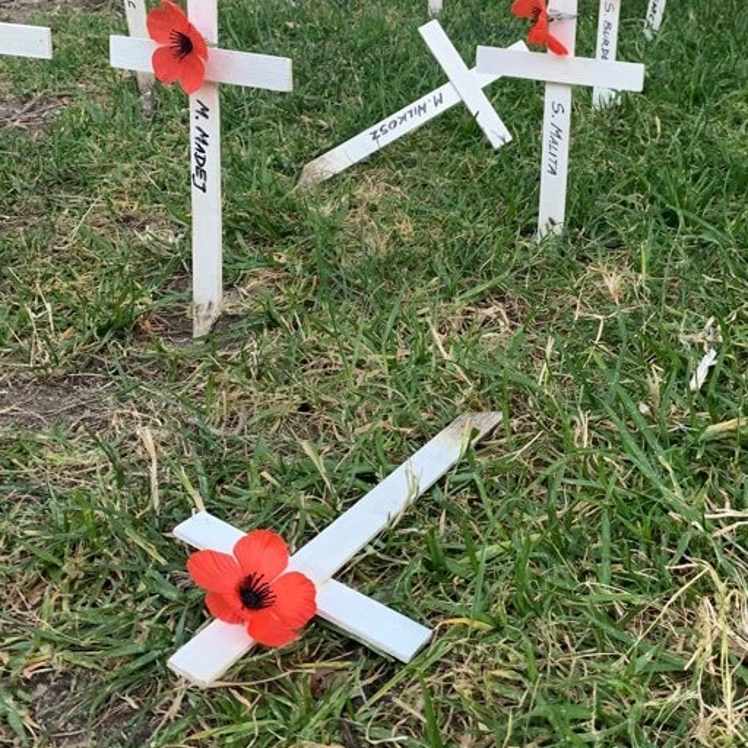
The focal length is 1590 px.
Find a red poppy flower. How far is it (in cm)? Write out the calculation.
Location: (256, 588)
Edges: (196, 551), (307, 621)
Size in the image = sqrt((307 - 196)**2 + (621 - 551)**2) = 131 px
Real size ~ 8.7 cm
Distance from the camera = focal length * real size / size in the image = 1590 * 8.7 / 131 = 105.6 cm
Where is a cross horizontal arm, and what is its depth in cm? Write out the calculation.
Location: (329, 608)
Edges: (174, 535), (431, 634)
Size in the image = sqrt((431 - 174)**2 + (634 - 535)**2) = 275 px
Real size ~ 18.8 cm
Distance from the camera = focal length * real size / size in the image = 1590 * 18.8 / 275 = 108.7 cm
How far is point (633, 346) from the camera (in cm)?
138.3
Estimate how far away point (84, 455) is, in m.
1.253
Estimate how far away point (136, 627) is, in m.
1.106
